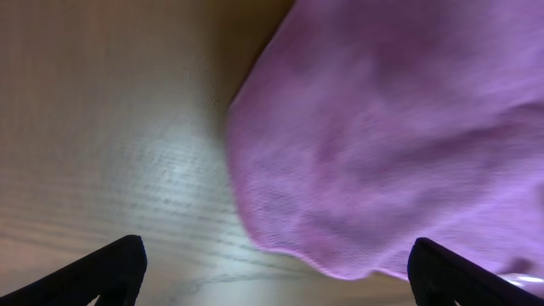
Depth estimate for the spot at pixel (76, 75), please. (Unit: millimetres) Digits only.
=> 140
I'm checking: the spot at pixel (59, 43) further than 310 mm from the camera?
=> No.
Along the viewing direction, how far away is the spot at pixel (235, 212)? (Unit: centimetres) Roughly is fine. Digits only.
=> 17
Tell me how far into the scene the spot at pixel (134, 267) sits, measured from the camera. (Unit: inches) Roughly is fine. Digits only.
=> 4
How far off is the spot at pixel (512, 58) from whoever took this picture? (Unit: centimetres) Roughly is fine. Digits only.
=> 14
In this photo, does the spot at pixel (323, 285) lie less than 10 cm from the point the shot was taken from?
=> No.
